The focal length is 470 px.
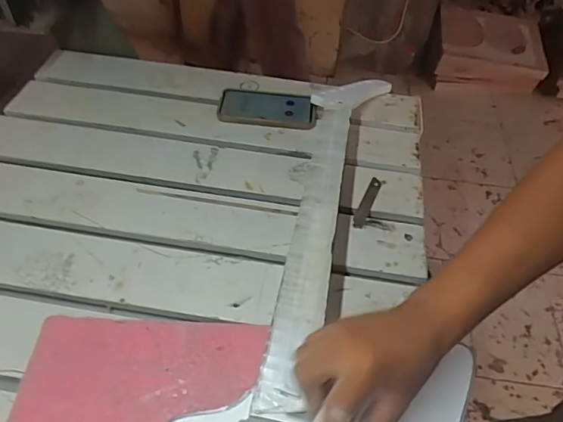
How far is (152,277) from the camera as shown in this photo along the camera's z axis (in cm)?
58.2

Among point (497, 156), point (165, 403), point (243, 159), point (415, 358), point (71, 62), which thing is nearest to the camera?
point (415, 358)

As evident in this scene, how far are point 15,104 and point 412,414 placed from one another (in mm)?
756

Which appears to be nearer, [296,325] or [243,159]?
[296,325]

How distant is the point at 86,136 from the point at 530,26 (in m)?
2.115

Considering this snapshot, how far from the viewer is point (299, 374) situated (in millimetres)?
382

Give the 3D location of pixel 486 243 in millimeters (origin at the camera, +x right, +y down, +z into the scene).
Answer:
(172, 28, 390)

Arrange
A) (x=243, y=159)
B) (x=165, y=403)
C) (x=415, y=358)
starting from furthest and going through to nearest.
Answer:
(x=243, y=159) > (x=165, y=403) > (x=415, y=358)

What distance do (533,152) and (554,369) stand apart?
931 millimetres

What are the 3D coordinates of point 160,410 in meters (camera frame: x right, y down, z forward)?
(-0.121, 0.199, 0.466)

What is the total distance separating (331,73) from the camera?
2179 mm

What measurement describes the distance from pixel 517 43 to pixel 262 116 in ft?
5.869

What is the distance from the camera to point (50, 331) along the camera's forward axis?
0.515 metres

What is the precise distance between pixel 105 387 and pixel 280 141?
0.443 m

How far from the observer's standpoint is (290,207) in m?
0.666

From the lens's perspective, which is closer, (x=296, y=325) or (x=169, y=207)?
(x=296, y=325)

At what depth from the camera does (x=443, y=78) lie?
6.766ft

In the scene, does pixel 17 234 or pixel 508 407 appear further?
pixel 508 407

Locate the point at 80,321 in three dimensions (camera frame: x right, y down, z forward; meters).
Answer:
(-0.227, 0.125, 0.528)

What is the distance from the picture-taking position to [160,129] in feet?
2.478

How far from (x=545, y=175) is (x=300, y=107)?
1.575ft

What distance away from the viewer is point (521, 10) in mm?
2137

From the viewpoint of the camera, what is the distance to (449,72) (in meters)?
2.062
